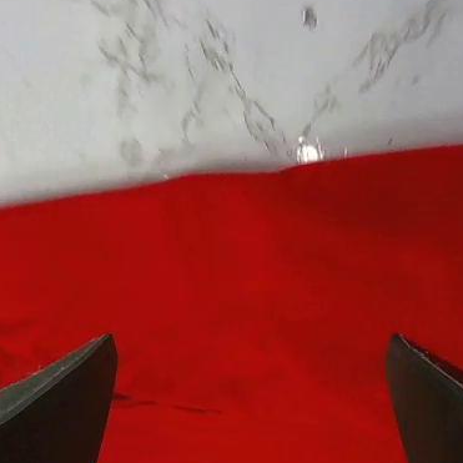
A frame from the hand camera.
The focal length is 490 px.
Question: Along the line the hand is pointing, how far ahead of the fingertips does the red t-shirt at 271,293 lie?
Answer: ~5 centimeters

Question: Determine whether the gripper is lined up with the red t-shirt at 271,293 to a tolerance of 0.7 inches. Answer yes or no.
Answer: No

